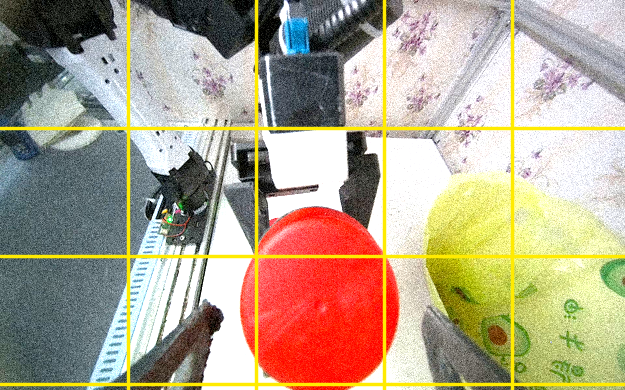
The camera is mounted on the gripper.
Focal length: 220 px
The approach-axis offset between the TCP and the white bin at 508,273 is 7 inches.
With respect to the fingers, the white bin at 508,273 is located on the right.
